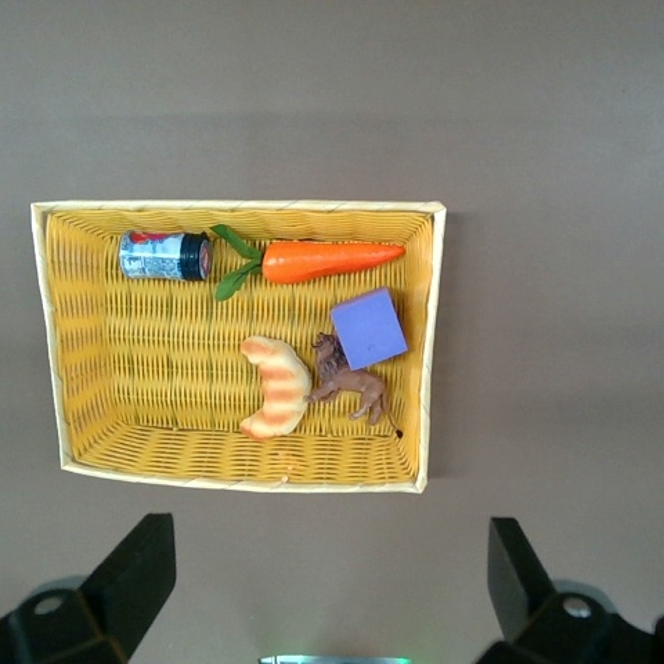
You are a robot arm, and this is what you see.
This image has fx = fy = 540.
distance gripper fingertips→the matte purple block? 0.360 meters.
